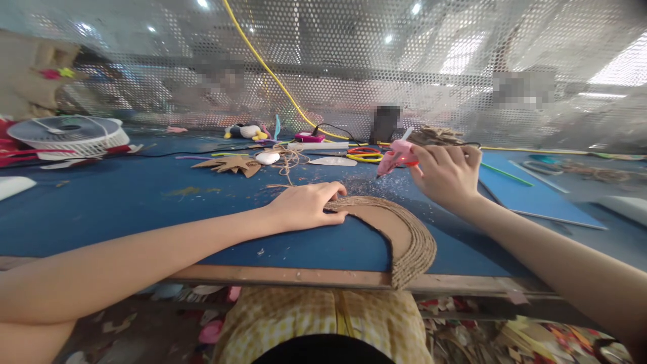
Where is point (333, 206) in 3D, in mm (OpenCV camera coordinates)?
(13, 58, 279)

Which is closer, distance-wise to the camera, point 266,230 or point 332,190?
point 266,230

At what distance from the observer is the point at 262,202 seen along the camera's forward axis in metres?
0.294

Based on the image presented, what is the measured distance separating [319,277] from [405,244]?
127mm

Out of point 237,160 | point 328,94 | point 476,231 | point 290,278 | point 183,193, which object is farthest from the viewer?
point 328,94

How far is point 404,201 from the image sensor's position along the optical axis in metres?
0.314

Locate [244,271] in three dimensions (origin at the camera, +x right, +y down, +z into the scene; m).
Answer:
(-0.098, 0.145, 0.193)

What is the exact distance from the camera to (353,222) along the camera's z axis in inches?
10.20

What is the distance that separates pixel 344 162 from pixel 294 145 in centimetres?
17.2

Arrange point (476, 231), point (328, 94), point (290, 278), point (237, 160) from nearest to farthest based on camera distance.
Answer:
point (290, 278)
point (476, 231)
point (237, 160)
point (328, 94)

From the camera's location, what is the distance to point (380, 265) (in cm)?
20.3

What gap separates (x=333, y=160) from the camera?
1.447 ft

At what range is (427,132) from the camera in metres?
0.472

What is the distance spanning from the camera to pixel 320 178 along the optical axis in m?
0.372

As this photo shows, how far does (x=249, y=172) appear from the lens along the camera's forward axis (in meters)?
0.366

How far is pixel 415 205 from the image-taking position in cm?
30.6

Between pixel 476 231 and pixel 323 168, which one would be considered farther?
pixel 323 168

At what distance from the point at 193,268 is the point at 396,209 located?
1.020 feet

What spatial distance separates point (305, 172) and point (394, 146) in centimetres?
21.1

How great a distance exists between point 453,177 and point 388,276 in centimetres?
20.6

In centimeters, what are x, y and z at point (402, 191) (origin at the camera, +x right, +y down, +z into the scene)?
(16.7, 2.8, 34.6)

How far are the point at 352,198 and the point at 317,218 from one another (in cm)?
10.2
